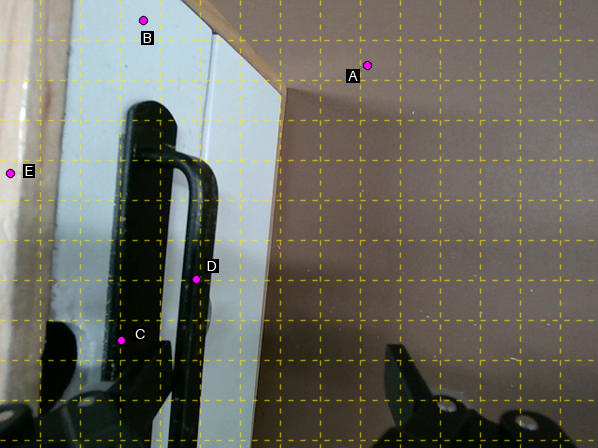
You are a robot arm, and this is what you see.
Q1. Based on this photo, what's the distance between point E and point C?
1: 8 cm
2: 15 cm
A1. 1: 8 cm

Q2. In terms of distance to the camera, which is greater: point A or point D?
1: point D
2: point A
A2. 2: point A

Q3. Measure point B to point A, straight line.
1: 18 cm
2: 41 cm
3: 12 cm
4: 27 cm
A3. 1: 18 cm

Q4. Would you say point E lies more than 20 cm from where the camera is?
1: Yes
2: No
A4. 2: No

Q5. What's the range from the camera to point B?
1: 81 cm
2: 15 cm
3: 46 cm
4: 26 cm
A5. 2: 15 cm

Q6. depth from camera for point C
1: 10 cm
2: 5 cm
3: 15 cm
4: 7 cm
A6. 3: 15 cm

